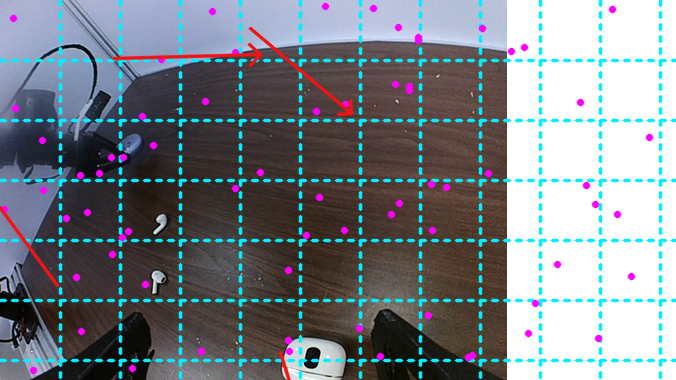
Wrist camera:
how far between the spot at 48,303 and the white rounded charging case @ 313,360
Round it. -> From the spot at 48,303 to the white rounded charging case @ 313,360 it is 0.53m.
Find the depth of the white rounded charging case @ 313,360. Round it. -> The distance between the camera and the white rounded charging case @ 313,360 comes out to 0.19m.
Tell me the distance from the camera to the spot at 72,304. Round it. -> From where the picture was taken, the spot at 72,304 is about 0.37m away.
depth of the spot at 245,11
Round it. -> From where the picture was taken, the spot at 245,11 is about 0.47m away.
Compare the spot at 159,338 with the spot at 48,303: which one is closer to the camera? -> Measured from the camera, the closer of the spot at 159,338 and the spot at 48,303 is the spot at 159,338.
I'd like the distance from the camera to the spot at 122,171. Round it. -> From the look of it, the spot at 122,171 is 0.49m from the camera.
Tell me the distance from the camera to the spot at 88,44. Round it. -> Seen from the camera, the spot at 88,44 lies at a depth of 0.65m.
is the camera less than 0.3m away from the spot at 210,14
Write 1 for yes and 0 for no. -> 0
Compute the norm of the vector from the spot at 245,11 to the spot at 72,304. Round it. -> The estimated distance from the spot at 72,304 to the spot at 245,11 is 0.65m.
